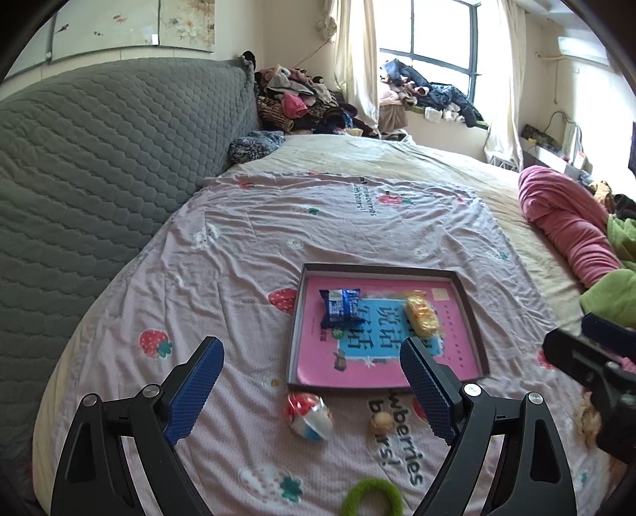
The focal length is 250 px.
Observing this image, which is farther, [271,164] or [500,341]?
[271,164]

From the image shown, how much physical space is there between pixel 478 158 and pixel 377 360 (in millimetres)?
3058

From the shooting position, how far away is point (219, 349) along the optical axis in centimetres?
11.0

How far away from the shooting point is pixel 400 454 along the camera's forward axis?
0.765 feet

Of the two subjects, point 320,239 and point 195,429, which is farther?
point 320,239

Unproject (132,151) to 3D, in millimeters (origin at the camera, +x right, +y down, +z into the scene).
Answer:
(-519, -346, 492)

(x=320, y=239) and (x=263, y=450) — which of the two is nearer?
(x=263, y=450)

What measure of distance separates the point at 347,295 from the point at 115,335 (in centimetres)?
42.6

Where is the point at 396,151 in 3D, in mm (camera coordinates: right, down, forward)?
(443, -649, 1158)

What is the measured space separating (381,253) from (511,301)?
0.32m

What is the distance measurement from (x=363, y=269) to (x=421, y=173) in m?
0.74

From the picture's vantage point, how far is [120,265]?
0.49 metres

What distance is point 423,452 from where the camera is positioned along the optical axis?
22.9cm

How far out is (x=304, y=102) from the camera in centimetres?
144.0

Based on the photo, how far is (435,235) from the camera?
21.72 inches

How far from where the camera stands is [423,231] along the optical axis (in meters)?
0.56

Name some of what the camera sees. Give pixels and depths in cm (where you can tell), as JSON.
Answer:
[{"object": "grey quilted headboard", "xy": [99, 179]}, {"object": "red-white-blue egg toy", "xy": [309, 411], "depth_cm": 24.9}, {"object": "green fuzzy ring", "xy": [371, 497]}, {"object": "small walnut-like ball", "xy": [381, 421], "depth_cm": 25.6}, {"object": "yellow wrapped cake", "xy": [422, 314], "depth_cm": 36.7}, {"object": "shallow dark-rimmed tray", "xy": [454, 331], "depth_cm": 36.7}]

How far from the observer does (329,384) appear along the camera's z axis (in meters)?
0.32
